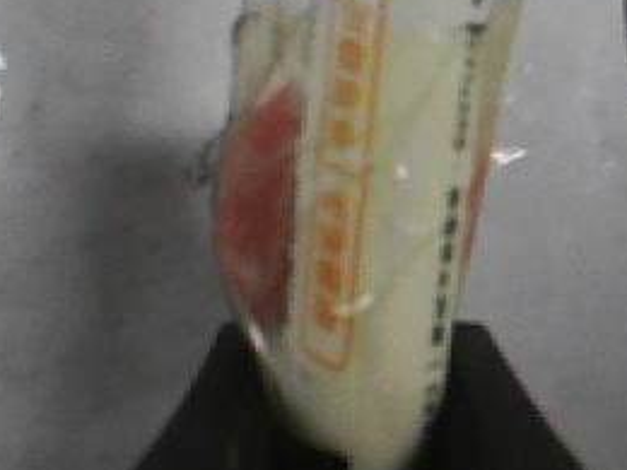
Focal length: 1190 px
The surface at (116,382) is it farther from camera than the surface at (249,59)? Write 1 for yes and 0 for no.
1

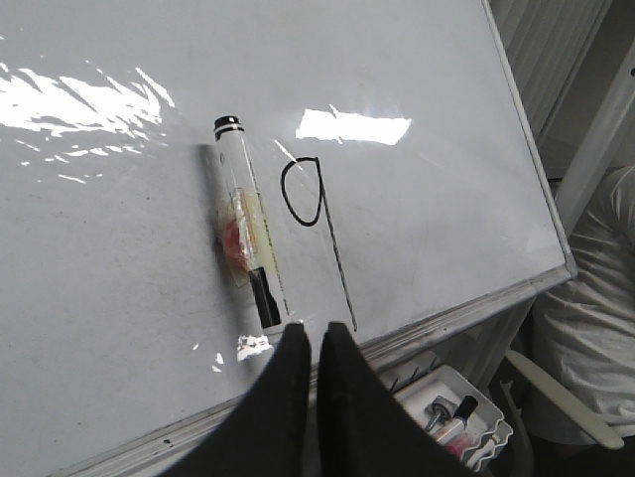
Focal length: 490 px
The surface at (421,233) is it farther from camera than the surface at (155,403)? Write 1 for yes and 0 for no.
1

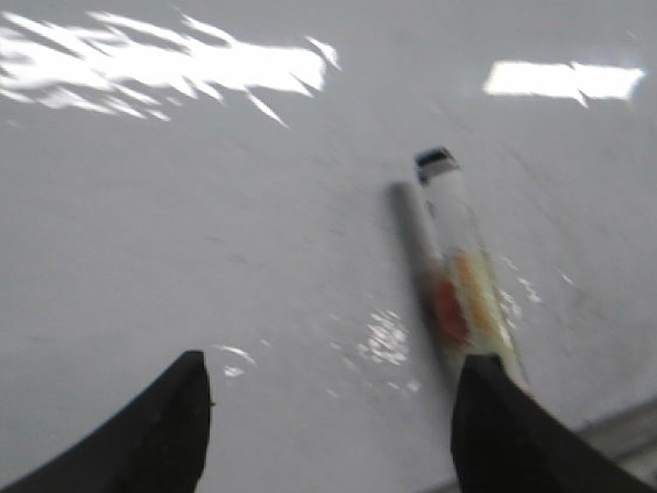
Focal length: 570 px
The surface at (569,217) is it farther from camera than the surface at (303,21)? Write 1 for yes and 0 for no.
1

